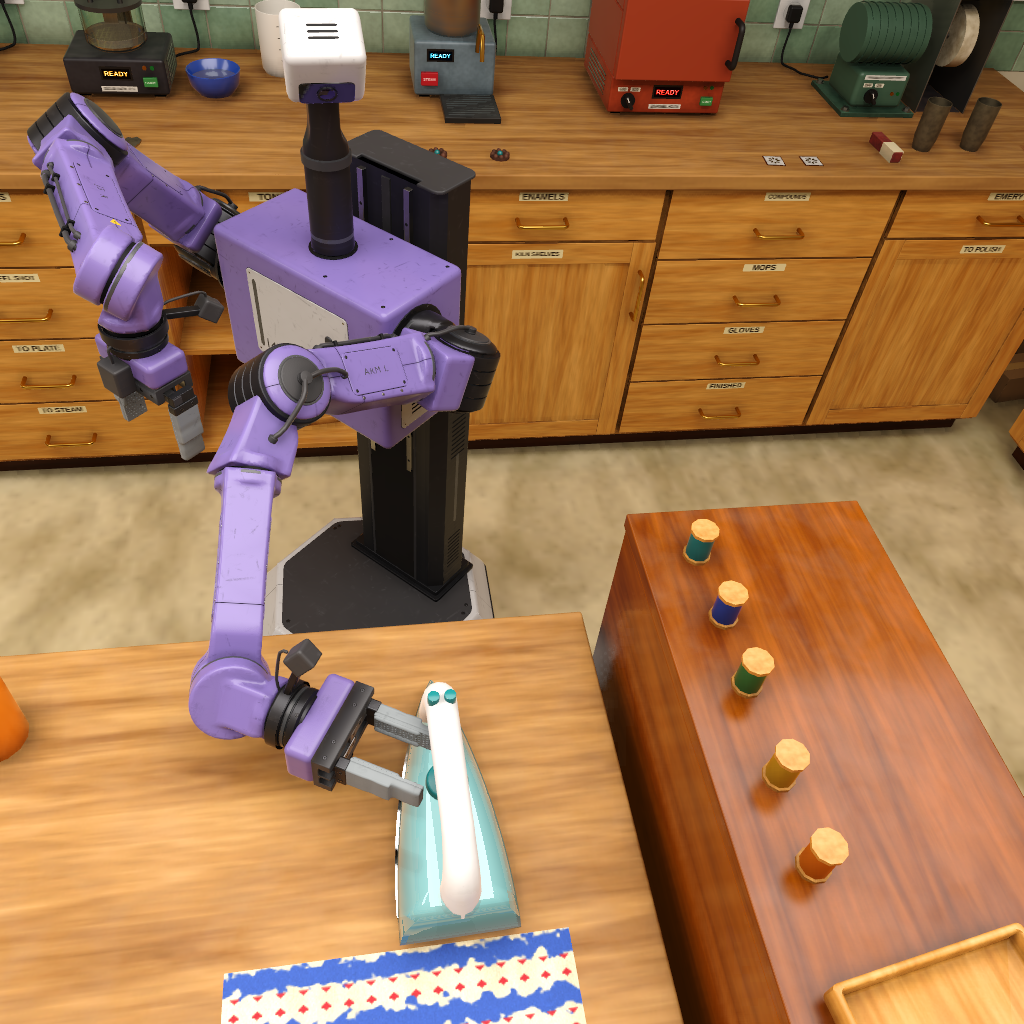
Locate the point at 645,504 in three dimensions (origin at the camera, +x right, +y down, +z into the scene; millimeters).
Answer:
(375, -21, 2478)

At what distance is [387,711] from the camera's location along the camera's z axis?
87.1cm

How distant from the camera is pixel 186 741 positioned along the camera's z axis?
3.113 feet

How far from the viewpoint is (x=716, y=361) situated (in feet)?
7.72

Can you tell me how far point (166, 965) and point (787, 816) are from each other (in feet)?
1.87

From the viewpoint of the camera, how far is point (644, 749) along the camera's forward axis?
964mm

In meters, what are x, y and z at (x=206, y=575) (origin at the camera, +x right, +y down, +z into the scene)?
(-0.758, 0.158, 2.190)

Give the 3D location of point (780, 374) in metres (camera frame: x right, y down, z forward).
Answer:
(0.745, -0.381, 2.447)

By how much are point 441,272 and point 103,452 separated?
4.732 feet

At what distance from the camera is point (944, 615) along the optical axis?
7.512 feet

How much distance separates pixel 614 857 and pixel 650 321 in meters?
1.60

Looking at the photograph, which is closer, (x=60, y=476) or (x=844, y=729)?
(x=844, y=729)

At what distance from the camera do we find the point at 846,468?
264.6 centimetres

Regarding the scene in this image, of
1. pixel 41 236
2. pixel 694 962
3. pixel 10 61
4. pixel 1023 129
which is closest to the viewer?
pixel 694 962

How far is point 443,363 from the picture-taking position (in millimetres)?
1120

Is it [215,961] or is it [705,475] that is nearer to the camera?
[215,961]

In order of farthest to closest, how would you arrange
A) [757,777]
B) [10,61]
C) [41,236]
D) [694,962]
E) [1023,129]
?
[1023,129], [10,61], [41,236], [694,962], [757,777]

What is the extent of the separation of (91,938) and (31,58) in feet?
6.83

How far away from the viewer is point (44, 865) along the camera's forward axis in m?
0.85

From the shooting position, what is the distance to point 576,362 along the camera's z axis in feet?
7.58

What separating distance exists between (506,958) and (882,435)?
7.727ft

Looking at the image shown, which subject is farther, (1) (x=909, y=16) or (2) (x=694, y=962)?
(1) (x=909, y=16)

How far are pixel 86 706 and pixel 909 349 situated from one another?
2266mm
